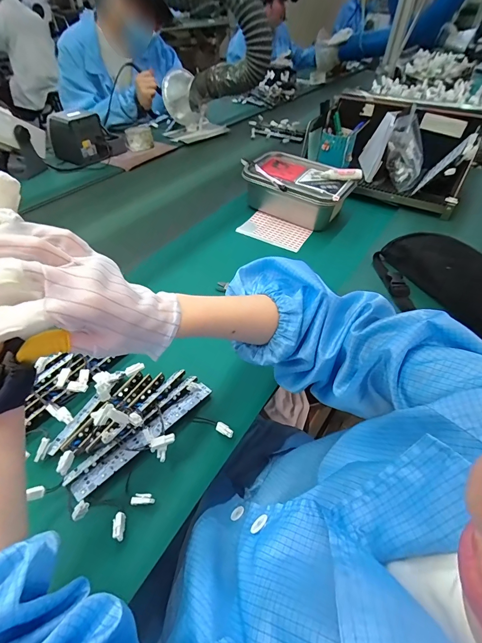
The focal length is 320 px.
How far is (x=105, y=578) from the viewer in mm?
316

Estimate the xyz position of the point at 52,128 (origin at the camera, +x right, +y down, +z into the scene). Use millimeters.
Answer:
(-544, -557, 934)

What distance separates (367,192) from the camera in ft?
2.728

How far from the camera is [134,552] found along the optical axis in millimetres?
337

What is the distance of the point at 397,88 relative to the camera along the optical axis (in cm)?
97.1

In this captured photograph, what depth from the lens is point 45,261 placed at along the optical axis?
0.227m

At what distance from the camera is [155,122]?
1247 mm

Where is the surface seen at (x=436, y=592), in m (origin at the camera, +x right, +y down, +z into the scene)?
(0.099, 0.136, 0.163)

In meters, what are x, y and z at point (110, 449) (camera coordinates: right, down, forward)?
(-0.156, 0.152, 0.386)

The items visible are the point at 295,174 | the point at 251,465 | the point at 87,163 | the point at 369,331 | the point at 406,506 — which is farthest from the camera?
the point at 87,163

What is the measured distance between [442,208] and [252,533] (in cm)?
80.7

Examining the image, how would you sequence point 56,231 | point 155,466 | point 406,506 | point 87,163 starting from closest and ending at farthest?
point 406,506
point 56,231
point 155,466
point 87,163

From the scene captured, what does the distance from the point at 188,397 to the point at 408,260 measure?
489 mm

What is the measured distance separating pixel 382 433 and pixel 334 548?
16.3 centimetres

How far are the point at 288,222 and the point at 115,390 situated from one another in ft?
1.801

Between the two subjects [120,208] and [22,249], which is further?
[120,208]

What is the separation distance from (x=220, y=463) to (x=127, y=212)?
757mm

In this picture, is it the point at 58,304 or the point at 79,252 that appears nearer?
the point at 58,304

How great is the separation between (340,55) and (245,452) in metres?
2.051

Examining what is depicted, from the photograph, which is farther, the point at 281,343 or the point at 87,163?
the point at 87,163

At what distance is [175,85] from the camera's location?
41.76 inches

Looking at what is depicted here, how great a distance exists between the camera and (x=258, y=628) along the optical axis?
0.217m

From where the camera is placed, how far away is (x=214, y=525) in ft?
1.222
